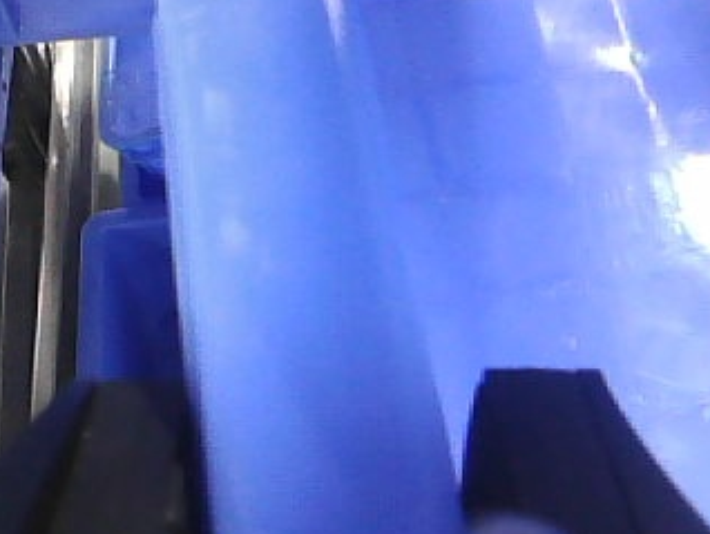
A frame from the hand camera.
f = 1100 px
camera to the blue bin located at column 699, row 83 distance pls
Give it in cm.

31.7 cm

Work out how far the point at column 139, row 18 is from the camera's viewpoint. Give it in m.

0.498 m

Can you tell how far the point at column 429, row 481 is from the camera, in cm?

9.8 cm

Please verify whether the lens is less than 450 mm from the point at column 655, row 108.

yes

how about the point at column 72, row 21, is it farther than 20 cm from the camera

yes

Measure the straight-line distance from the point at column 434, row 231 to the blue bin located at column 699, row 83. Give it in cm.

8.9 cm

